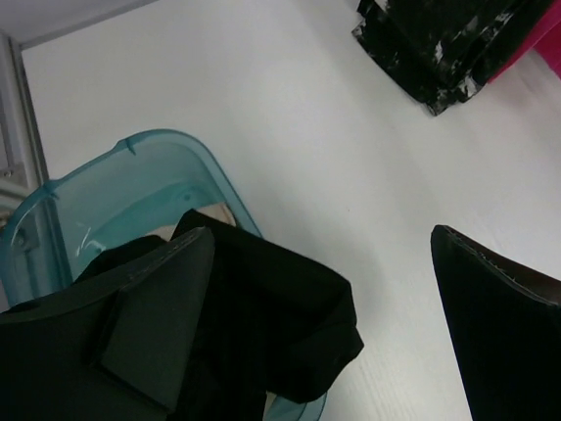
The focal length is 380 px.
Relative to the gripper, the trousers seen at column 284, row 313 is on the left.
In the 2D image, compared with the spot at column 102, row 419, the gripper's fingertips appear higher.
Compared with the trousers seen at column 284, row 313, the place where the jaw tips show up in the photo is higher.
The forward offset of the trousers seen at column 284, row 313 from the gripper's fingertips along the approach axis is 5.5 cm.
